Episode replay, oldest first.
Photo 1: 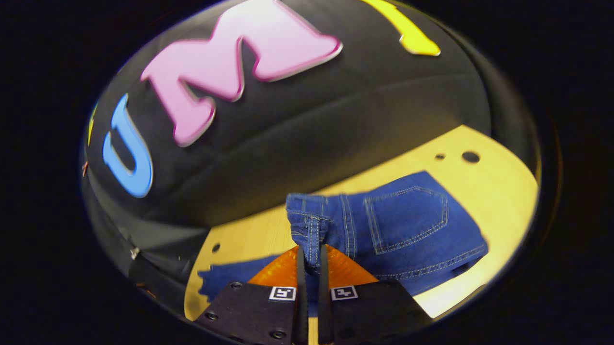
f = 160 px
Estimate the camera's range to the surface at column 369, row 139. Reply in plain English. The camera is separated from the surface at column 369, row 139 by 298 millimeters.
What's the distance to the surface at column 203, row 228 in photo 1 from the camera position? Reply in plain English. In camera coordinates, the surface at column 203, row 228 in photo 1 has a depth of 511 millimeters.
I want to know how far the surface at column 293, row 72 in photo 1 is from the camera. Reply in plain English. Looking through the camera, the surface at column 293, row 72 in photo 1 is about 196 millimeters away.
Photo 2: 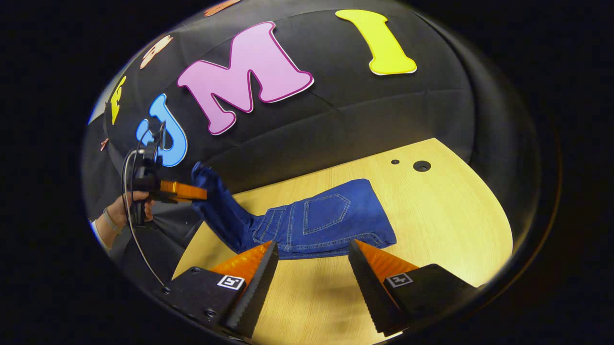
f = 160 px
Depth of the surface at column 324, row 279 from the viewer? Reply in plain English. From where the picture was taken, the surface at column 324, row 279 is about 225 millimeters away.
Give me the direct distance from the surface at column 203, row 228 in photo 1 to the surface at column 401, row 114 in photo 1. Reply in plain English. Straight-line distance, the surface at column 203, row 228 in photo 1 to the surface at column 401, row 114 in photo 1: 796 millimeters.
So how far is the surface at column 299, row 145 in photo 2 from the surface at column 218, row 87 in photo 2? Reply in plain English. The direct distance between the surface at column 299, row 145 in photo 2 and the surface at column 218, row 87 in photo 2 works out to 320 millimeters.
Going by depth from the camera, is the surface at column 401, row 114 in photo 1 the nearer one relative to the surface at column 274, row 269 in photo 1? nope
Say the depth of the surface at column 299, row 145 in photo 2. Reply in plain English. The camera depth at the surface at column 299, row 145 in photo 2 is 461 millimeters.
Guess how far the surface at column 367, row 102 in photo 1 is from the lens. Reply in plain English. The distance between the lens and the surface at column 367, row 102 in photo 1 is 242 millimeters.
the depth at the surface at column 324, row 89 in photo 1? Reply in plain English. Looking through the camera, the surface at column 324, row 89 in photo 1 is about 221 millimeters away.
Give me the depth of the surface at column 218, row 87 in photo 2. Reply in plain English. The distance from the camera to the surface at column 218, row 87 in photo 2 comes out to 315 millimeters.
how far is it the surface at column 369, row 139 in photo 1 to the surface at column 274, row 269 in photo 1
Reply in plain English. Measured point to point, the surface at column 369, row 139 in photo 1 and the surface at column 274, row 269 in photo 1 are 305 millimeters apart.
